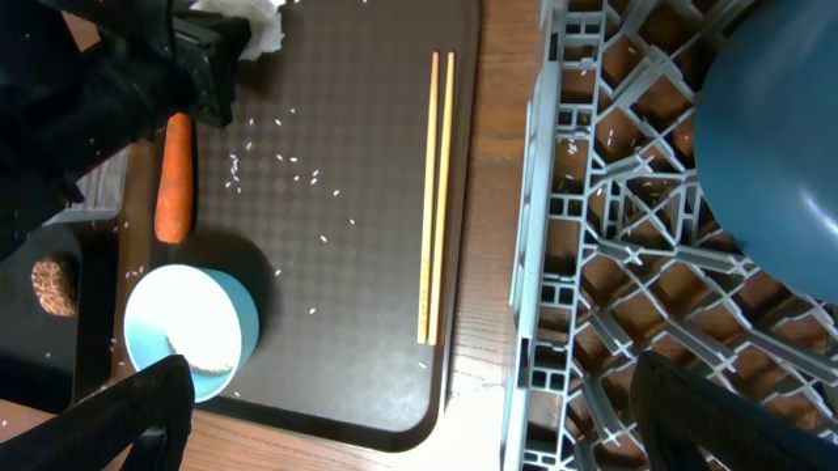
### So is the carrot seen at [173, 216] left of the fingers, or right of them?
It's left for the carrot seen at [173, 216].

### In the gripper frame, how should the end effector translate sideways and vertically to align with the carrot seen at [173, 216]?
It's 222 millimeters left and 75 millimeters down in the gripper's frame.

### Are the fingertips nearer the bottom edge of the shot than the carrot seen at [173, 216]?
Yes.

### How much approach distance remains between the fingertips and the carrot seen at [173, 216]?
It's 283 millimeters.

